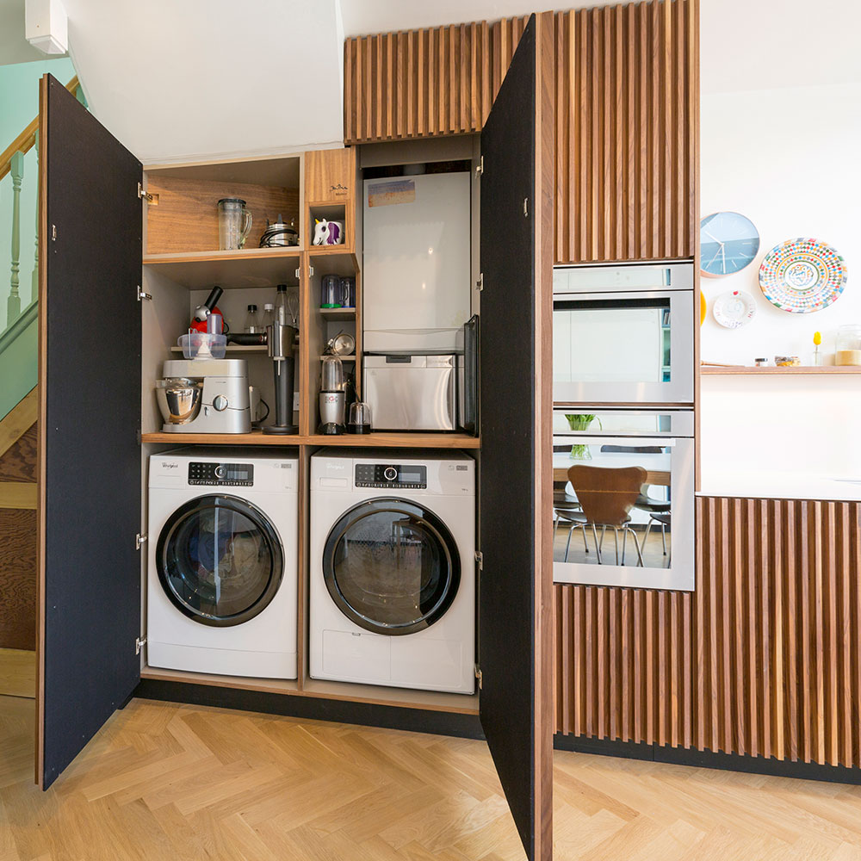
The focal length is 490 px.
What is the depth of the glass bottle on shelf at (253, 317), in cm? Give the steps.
Edges: (249, 304), (253, 334)
True size ≈ 15.2 cm
Size in the image = √((253 − 249)² + (334 − 304)²) = 30 px
Depth = focal length × true size / size in the image = 490 × 15.2 / 30 = 248.3 cm
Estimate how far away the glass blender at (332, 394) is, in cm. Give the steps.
Edges: (332, 355), (332, 434)
True size ≈ 34.2 cm
Size in the image = 434 − 355 = 79 px
Depth = focal length × true size / size in the image = 490 × 34.2 / 79 = 212.1 cm
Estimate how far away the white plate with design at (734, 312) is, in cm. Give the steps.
Edges: (712, 309), (756, 309)
True size ≈ 20.8 cm
Size in the image = 756 − 712 = 44 px
Depth = focal length × true size / size in the image = 490 × 20.8 / 44 = 231.6 cm
